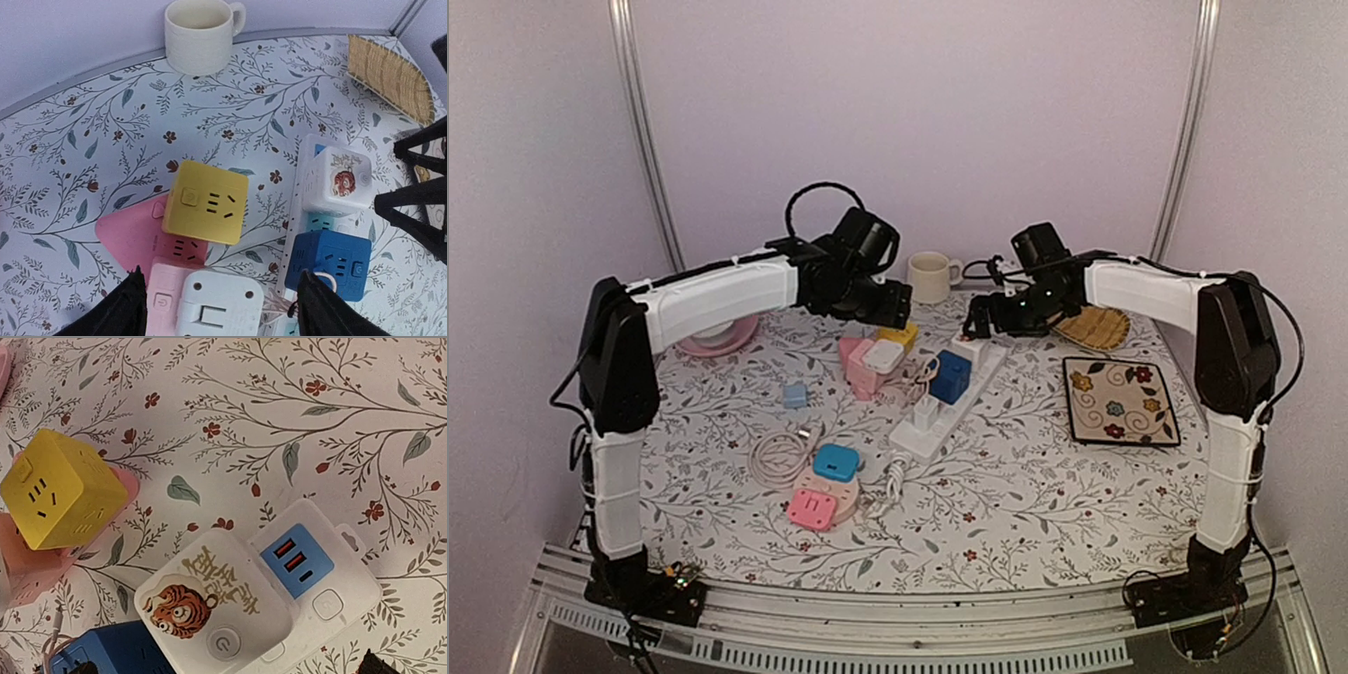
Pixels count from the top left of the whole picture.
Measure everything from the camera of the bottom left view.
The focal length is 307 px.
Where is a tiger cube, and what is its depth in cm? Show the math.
Pixel: (206, 612)
Endpoints: (177, 554), (252, 661)
Size in pixels = sqrt((252 - 177)**2 + (661 - 554)**2) = 131 px
Real size ~ 5.5 cm
Depth = focal length * real size / size in pixels = 307 * 5.5 / 131 = 12.9 cm
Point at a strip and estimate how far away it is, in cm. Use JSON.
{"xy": [339, 582], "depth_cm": 16.2}
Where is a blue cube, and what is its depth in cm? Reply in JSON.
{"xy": [112, 670], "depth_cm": 13.0}
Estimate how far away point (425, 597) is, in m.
0.170
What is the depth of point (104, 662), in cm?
13.2
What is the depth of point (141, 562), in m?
0.237
